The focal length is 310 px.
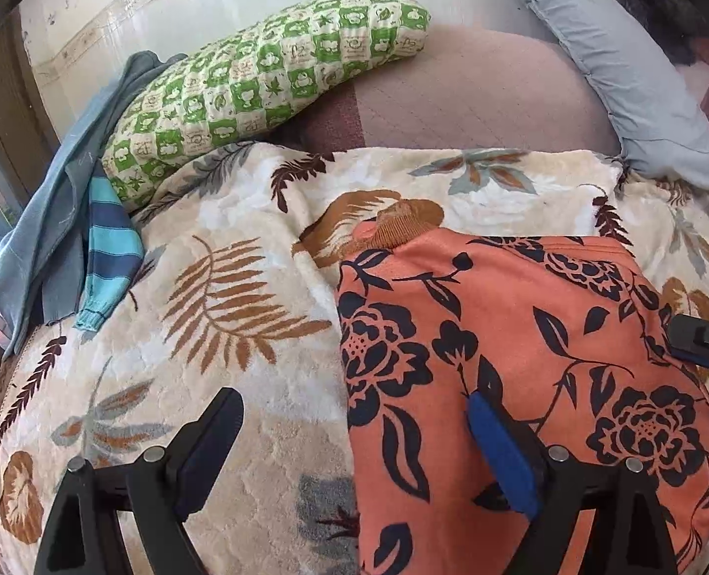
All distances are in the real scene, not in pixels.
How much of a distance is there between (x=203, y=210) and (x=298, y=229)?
150 mm

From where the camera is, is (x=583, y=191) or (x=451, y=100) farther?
(x=451, y=100)

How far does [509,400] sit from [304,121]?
0.467 meters

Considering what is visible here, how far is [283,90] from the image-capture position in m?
0.324

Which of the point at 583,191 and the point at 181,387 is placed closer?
the point at 181,387

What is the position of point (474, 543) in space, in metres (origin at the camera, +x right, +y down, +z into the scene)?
(0.043, 0.089, 0.072)

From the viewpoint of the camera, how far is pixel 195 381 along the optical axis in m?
0.195

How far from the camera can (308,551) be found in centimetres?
11.6

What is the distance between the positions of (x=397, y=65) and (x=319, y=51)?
0.123 m

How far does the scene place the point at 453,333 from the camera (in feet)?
0.434

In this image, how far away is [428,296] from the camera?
5.78 inches

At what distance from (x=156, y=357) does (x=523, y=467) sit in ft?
0.854

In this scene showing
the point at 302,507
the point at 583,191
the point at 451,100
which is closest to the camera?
the point at 302,507

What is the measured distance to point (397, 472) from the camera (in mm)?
94

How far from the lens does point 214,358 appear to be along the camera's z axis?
20.7 centimetres

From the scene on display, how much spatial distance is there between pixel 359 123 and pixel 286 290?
0.999ft

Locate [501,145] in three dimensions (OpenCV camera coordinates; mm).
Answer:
(232, -231, 407)

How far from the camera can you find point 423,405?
0.357ft

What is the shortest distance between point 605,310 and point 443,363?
0.354ft

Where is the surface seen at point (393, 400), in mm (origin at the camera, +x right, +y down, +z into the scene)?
(15, 44, 113)

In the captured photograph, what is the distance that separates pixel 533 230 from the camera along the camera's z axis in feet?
0.845

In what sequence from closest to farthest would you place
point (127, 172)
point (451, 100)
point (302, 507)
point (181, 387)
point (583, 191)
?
point (302, 507) → point (181, 387) → point (583, 191) → point (127, 172) → point (451, 100)

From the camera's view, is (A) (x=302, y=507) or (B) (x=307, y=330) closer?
(A) (x=302, y=507)
